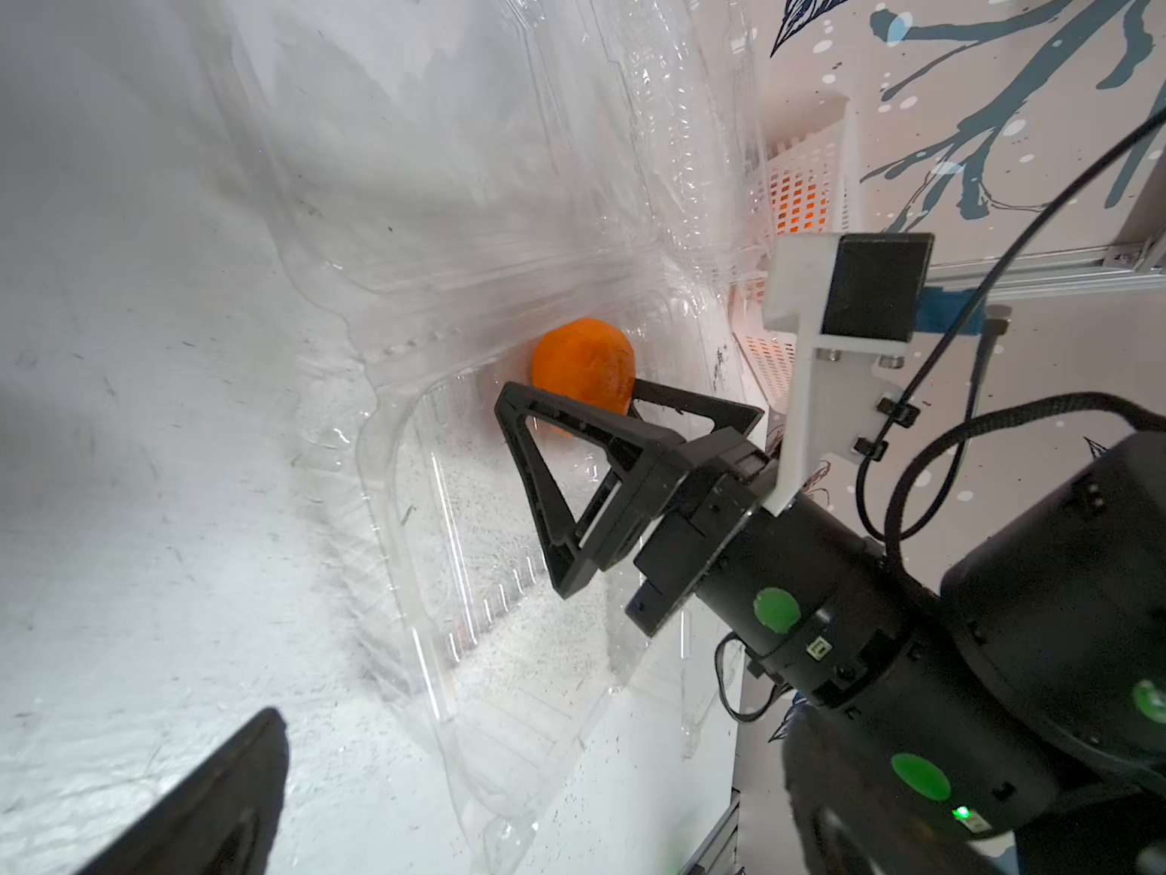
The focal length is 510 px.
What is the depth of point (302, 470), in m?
0.163
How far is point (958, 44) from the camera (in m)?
0.460
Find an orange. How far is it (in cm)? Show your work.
Location: (584, 362)
Endpoints: (538, 344), (635, 375)
Size in pixels = √((635 − 538)² + (375 − 344)²) = 102 px
Actual size ≈ 5.3 cm
Depth = focal length × actual size / size in pixels = 510 × 5.3 / 102 = 26.5 cm
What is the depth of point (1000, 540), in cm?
14.4
